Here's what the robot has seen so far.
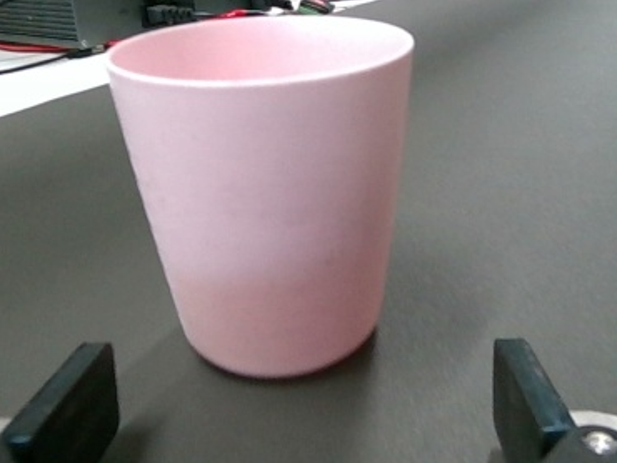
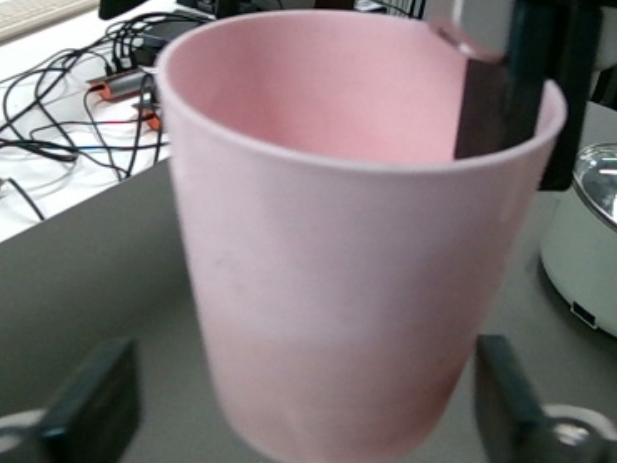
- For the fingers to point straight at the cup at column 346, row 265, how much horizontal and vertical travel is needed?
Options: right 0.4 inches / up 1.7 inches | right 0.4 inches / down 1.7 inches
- right 0.4 inches / up 1.7 inches
